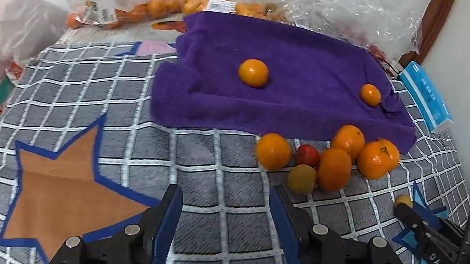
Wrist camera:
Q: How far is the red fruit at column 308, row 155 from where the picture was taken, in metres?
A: Approximately 0.184 metres.
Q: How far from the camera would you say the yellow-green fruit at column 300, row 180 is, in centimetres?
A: Approximately 16.9 centimetres.
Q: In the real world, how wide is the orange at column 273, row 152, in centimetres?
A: Approximately 3.3 centimetres.
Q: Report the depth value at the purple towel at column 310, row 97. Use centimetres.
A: Approximately 25.7 centimetres.
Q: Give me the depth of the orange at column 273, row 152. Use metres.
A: Approximately 0.177 metres.
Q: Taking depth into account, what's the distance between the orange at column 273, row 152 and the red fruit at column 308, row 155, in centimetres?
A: Approximately 3.6 centimetres.
